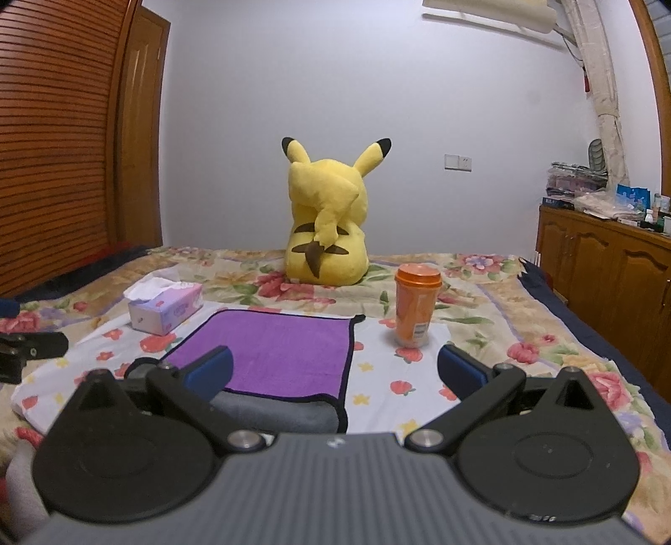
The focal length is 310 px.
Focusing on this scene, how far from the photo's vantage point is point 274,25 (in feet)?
4.933

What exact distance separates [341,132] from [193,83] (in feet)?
3.660

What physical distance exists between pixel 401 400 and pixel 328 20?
6.863 feet

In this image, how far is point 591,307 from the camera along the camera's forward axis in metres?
1.123

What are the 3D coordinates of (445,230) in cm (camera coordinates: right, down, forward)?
(65.7, -27.8, 180.8)

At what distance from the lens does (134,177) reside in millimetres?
1610

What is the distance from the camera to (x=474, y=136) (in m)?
1.610

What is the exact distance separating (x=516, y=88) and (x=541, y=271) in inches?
52.07

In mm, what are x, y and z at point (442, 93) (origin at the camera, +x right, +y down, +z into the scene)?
(631, -1094, 1558)

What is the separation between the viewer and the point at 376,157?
2.999 feet

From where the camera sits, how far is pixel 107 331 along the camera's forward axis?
1.610 feet

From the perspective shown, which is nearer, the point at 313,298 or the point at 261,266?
the point at 313,298

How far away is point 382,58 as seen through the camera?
153.1cm

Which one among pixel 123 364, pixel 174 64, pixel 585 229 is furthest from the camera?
pixel 174 64

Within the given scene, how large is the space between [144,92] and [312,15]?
1.212 metres

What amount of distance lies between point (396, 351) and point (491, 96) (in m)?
1.803

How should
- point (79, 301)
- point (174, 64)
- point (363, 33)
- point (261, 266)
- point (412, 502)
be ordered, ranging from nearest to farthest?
point (412, 502) < point (79, 301) < point (261, 266) < point (363, 33) < point (174, 64)

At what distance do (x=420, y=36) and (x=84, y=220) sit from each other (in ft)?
6.578

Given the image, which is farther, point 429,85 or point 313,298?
point 429,85

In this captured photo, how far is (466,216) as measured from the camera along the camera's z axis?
1766mm

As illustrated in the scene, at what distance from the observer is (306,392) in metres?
0.398

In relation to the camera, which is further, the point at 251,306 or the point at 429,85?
the point at 429,85

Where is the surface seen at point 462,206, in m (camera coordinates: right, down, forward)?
(0.759, -0.425, 1.752)
